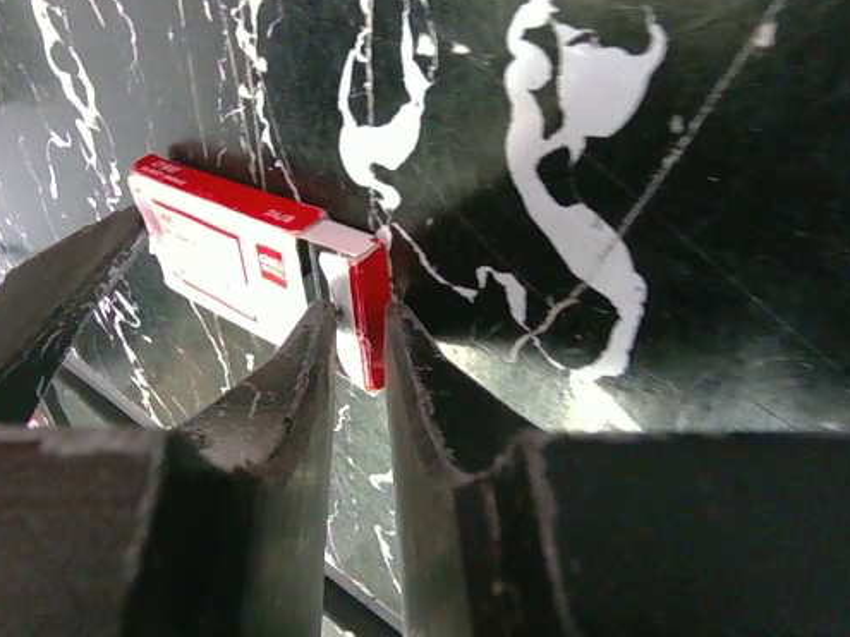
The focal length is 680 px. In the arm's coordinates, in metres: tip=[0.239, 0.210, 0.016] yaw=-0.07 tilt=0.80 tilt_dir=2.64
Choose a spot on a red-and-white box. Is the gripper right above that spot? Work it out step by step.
Red-and-white box: pixel (251, 254)
Spot straight below the gripper: (362, 319)
Gap right in the picture ≈ -0.031 m
Gap up in the picture ≈ 0.007 m
Picture right, in the arm's axes = (cos(yaw), sin(yaw)) = (cos(-0.07), sin(-0.07)) = (0.998, -0.070)
Picture up, in the arm's axes = (-sin(yaw), cos(yaw)) = (0.070, 0.998)
Move = gap right · picture right + gap up · picture up = -0.031 · (0.998, -0.070) + 0.007 · (0.070, 0.998) = (-0.030, 0.009) m
Goal = tip + move = (0.239, 0.210) + (-0.030, 0.009) = (0.209, 0.219) m
Length of the move = √((-0.030)² + 0.009²) = 0.031 m
Lined up (within 0.02 m)? 0.031 ≥ 0.02, so no
